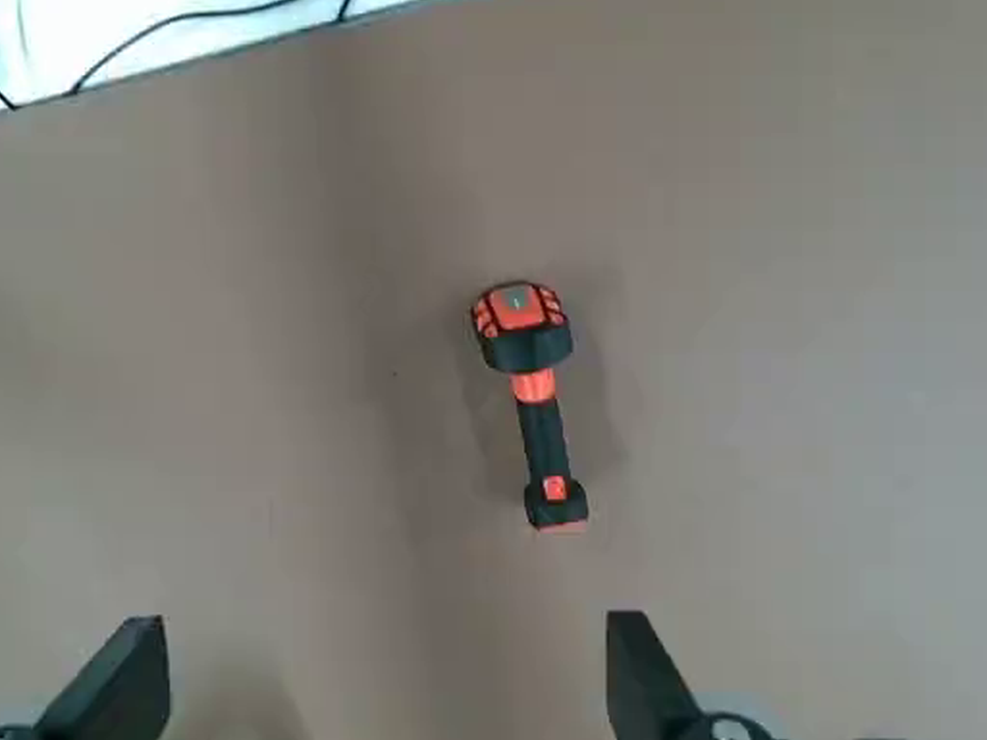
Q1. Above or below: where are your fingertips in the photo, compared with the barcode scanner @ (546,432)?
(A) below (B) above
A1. (A) below

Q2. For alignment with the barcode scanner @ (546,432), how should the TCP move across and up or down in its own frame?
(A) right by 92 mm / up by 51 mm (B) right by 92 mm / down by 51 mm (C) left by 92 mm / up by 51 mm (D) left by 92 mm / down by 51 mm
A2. (B) right by 92 mm / down by 51 mm

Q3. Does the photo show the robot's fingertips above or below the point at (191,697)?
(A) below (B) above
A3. (B) above

